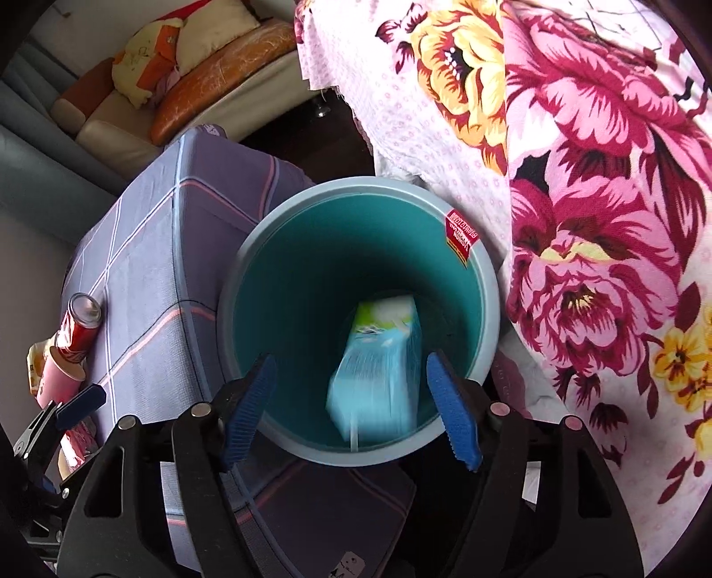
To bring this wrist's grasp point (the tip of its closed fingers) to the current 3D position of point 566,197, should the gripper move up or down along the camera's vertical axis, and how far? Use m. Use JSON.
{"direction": "up", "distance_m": 0.076}

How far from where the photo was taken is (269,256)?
26.4cm

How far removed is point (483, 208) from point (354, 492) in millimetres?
321

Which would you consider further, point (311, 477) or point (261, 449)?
point (311, 477)

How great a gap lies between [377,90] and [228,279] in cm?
22.2

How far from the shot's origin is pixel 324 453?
16.7cm

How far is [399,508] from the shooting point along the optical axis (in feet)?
0.83

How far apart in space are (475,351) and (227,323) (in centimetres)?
20.3

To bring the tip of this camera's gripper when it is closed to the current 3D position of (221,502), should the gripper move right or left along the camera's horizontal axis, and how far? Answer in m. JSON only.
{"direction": "left", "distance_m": 0.030}

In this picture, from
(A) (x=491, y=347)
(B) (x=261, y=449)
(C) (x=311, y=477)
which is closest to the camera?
(A) (x=491, y=347)

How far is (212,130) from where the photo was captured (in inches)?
13.06

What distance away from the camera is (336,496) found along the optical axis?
0.23 metres

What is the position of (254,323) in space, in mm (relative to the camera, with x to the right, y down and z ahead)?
(-96, 37, 259)

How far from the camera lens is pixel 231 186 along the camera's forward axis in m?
0.31

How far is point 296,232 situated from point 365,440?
7.89 inches

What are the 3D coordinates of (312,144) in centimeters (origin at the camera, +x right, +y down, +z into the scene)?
(-15.5, -56.1, 96.8)

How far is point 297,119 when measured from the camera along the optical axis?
3.335 feet

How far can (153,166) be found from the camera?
308 millimetres

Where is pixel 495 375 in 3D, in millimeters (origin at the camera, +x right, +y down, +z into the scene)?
(213, 131, 348)

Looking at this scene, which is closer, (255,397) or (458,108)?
(255,397)

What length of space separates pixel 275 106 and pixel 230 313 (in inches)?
34.59

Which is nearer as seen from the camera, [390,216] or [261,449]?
[261,449]

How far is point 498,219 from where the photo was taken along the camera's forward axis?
0.17 metres

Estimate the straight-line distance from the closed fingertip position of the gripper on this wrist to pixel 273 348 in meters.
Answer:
0.17

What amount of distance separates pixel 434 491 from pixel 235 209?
18.88 inches

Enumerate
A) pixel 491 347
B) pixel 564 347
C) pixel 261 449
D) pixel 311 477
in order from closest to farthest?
1. pixel 564 347
2. pixel 491 347
3. pixel 261 449
4. pixel 311 477

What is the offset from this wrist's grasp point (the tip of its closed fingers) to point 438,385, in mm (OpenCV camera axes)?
(33, 3, -29)
